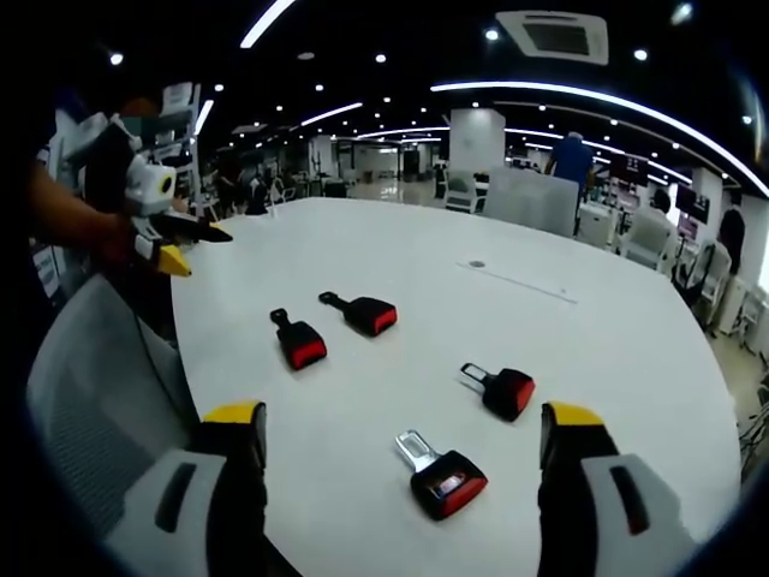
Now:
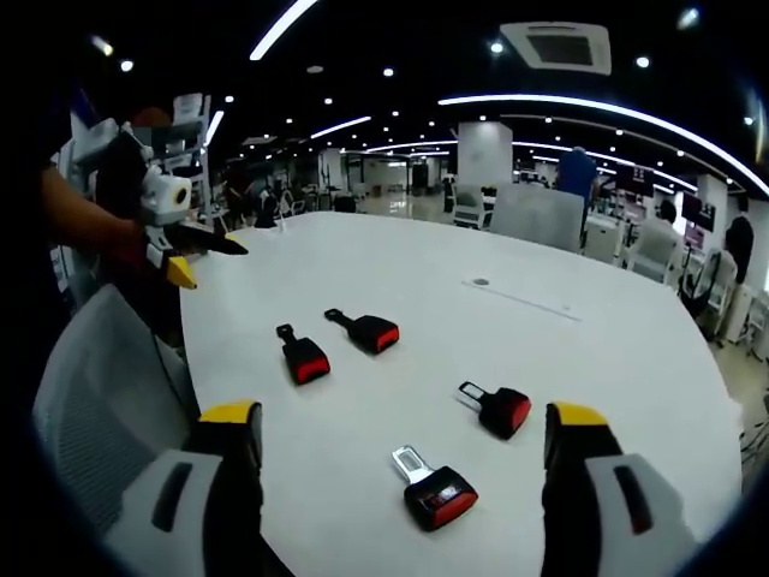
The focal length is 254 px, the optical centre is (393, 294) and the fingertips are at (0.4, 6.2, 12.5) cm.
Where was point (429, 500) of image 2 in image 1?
[438, 488]
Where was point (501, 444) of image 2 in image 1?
[506, 426]
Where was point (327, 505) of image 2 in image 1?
[329, 496]
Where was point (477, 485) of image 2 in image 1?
[484, 469]
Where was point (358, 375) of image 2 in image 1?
[356, 358]
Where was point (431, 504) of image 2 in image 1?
[441, 491]
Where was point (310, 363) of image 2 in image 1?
[306, 347]
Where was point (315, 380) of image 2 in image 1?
[311, 364]
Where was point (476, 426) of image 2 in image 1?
[480, 408]
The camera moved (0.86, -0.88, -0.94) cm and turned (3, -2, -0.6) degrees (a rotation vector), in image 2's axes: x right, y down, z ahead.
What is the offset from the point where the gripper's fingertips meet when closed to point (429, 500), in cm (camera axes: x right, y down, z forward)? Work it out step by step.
Same point in image 1: (438, 488)
Lens distortion: noticeable, but triangulation still works here
Corrected for the turn = (438, 488) rotated by (-3, 2, 0.6) degrees = (447, 512)
Parallax in x = 447 − 429 = 18 px
Pixels from centre = 447 − 393 = 54 px
Depth = (focal length × move right − pixels from centre × move ahead) ÷ parallax = (254 × 0.86 − 54 × (-0.94)) ÷ 18 = (218.44 − (-50.76)) ÷ 18 = 269.2 ÷ 18 = 15.0 cm
Right of the camera ≈ 2.8 cm
Down from the camera ≈ 16.3 cm
Offset = (right, down, depth) − fingertips = (2.8, 16.3, 15.0) − (0.4, 6.2, 12.5) = (2.4, 10.1, 2.5) cm
Would closing now pinch that exact spot? no
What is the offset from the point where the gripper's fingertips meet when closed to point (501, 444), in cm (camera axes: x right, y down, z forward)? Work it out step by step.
Same point in image 1: (506, 426)
Lens distortion: too large to triangulate
Depth by eye ≈ 21.4 cm
Right of the camera ≈ 11.3 cm
Down from the camera ≈ 15.6 cm
Offset = (right, down, depth) − fingertips = (11.3, 15.6, 21.4) − (0.4, 6.2, 12.5) = (10.9, 9.4, 8.9) cm
Would closing now pinch that exact spot? no
